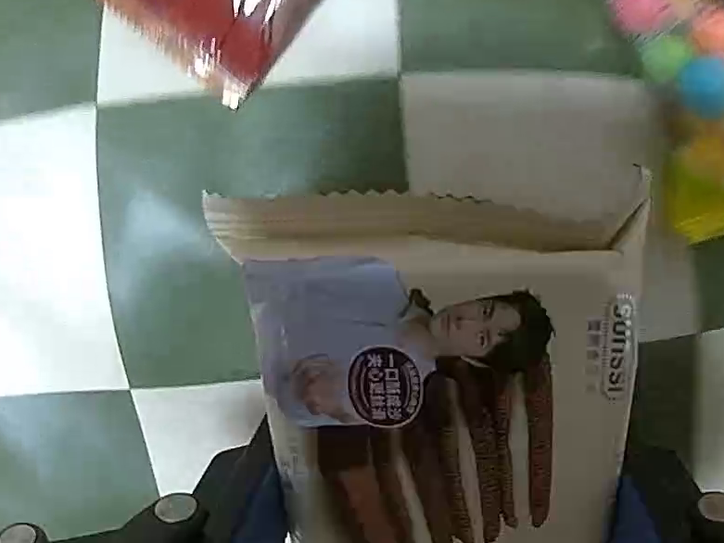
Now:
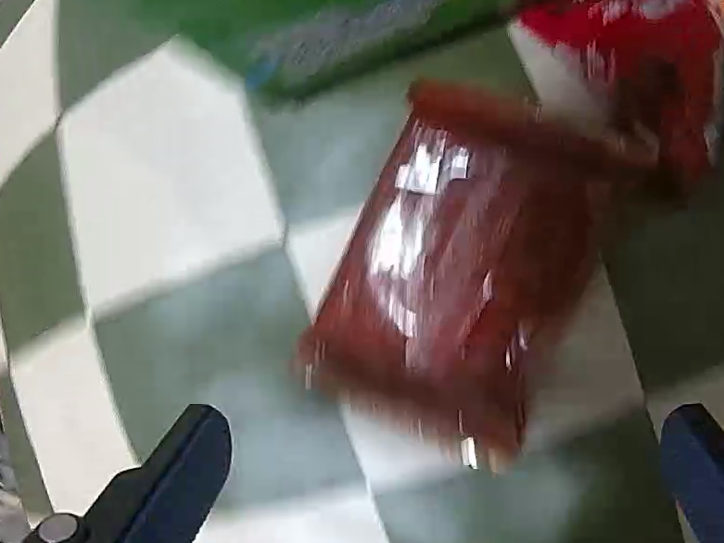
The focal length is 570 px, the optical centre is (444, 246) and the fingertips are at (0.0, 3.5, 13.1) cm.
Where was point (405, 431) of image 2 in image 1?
[152, 49]
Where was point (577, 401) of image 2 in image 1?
[327, 59]
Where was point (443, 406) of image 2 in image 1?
[191, 32]
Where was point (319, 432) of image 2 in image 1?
[75, 42]
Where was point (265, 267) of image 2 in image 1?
out of view
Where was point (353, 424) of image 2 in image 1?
[107, 37]
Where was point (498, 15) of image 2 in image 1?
out of view
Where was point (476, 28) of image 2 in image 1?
out of view
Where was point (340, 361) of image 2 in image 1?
out of view
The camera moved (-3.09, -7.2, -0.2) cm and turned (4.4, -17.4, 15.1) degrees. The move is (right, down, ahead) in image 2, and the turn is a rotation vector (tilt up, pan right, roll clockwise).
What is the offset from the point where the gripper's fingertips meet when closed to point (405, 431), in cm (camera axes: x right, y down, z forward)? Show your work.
In image 1: (152, 49)
Lens distortion: significant, but it mostly cancels in the depth
Corrected for the turn = (152, 49) rotated by (-4.4, 17.4, -15.1) degrees = (318, 166)
Parallax in y = 166 - 431 = -265 px
Pixels from centre = 166 - 246 = -80 px
Depth = (focal length * move down - pixels from centre * move ahead) / parallax = (570 * (-7.2) - (-80) * (-0.2)) / (-265) = (-4104 - 16) / (-265) = -4120 / (-265) = 15.5 cm
Right of the camera ≈ -1.1 cm
Down from the camera ≈ 5.2 cm
From the fingertips = (right, down, depth) - fingertips = (-1.1, 5.2, 15.5) - (0.0, 3.5, 13.1) = (-1.1, 1.7, 2.4) cm
Between the fingers? no
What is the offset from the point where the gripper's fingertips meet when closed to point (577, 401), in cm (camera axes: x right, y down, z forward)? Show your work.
In image 1: (327, 59)
Lens distortion: small
Corrected for the turn = (327, 59) rotated by (-4.4, 17.4, -15.1) degrees = (464, 123)
Parallax in y = 123 - 401 = -278 px
Pixels from centre = 123 - 246 = -123 px
Depth = (focal length * move down - pixels from centre * move ahead) / parallax = (570 * (-7.2) - (-123) * (-0.2)) / (-278) = (-4104 - 24.6) / (-278) = -4128.6 / (-278) = 14.9 cm
Right of the camera ≈ 3.6 cm
Down from the camera ≈ 4.2 cm
From the fingertips = (right, down, depth) - fingertips = (3.6, 4.2, 14.9) - (0.0, 3.5, 13.1) = (3.6, 0.7, 1.8) cm
Between the fingers? maybe
